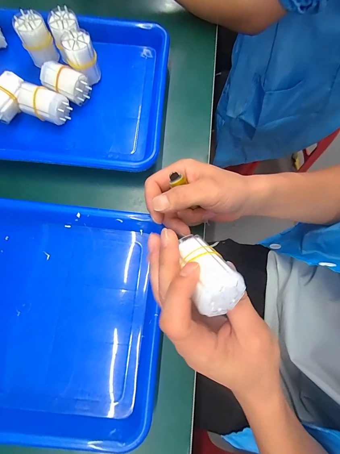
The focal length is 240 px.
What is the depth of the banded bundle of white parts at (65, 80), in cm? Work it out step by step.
Edges: (41, 68), (90, 95)
Physical span: about 8.1 cm
Span in pixels = sqrt((90 - 41)^2 + (95 - 68)^2) = 56 px
Distance from the camera = focal length * physical span / span in pixels = 240 * 8.1 / 56 = 34.7 cm
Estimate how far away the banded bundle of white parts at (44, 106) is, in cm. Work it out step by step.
Edges: (17, 94), (70, 117)
Physical span: about 8.1 cm
Span in pixels = sqrt((70 - 17)^2 + (117 - 94)^2) = 58 px
Distance from the camera = focal length * physical span / span in pixels = 240 * 8.1 / 58 = 33.5 cm
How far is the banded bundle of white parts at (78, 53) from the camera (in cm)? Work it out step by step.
Edges: (79, 29), (92, 85)
Physical span: about 8.1 cm
Span in pixels = sqrt((92 - 79)^2 + (85 - 29)^2) = 57 px
Distance from the camera = focal length * physical span / span in pixels = 240 * 8.1 / 57 = 34.1 cm
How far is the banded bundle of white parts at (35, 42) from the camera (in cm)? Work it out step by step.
Edges: (21, 10), (47, 61)
Physical span: about 8.2 cm
Span in pixels = sqrt((47 - 21)^2 + (61 - 10)^2) = 57 px
Distance from the camera = focal length * physical span / span in pixels = 240 * 8.2 / 57 = 34.5 cm
